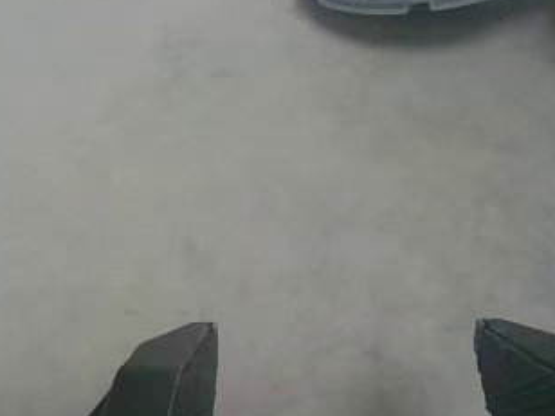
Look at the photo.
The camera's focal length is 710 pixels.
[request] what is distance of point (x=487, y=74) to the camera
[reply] Somewhere near 185 millimeters.
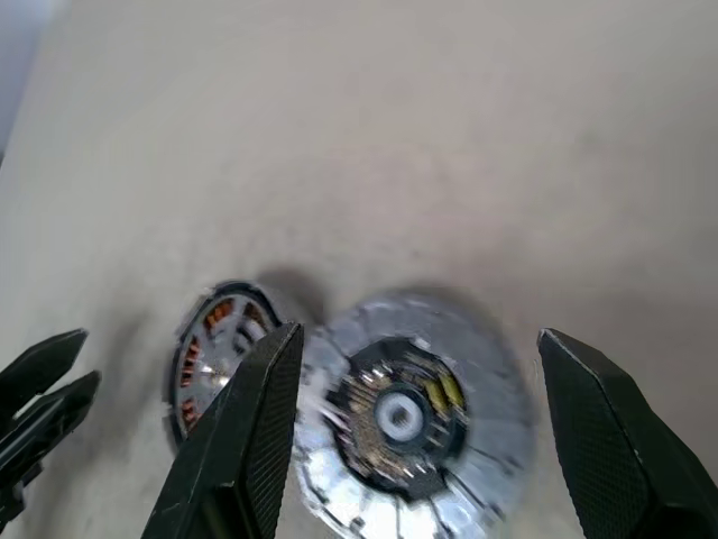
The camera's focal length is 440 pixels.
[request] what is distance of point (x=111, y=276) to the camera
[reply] Somewhere near 306 millimeters.
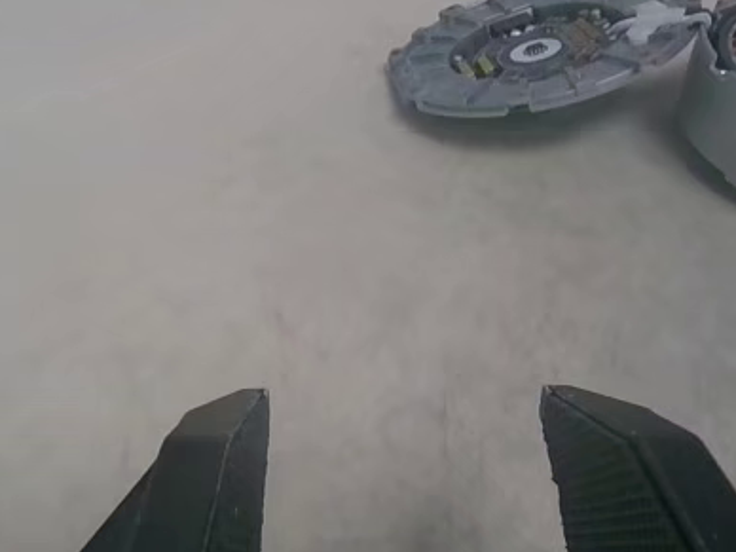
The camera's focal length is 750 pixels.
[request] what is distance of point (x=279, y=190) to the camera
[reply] Somewhere near 202 millimeters.
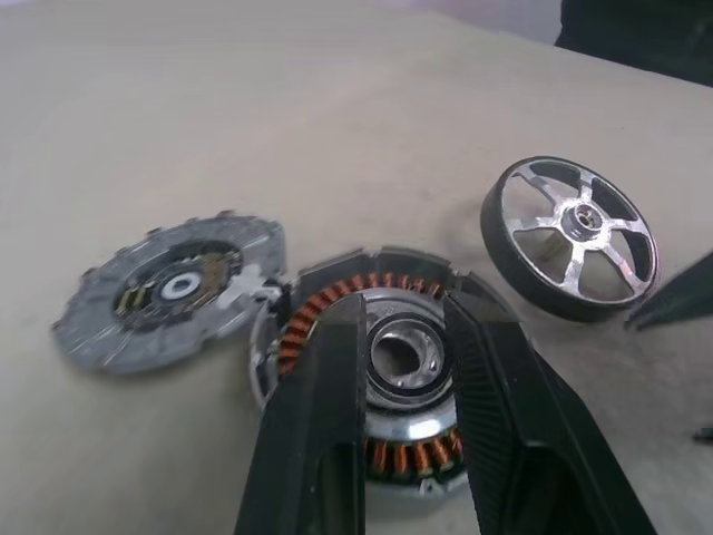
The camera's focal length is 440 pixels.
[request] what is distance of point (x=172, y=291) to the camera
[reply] Somewhere near 162 millimeters.
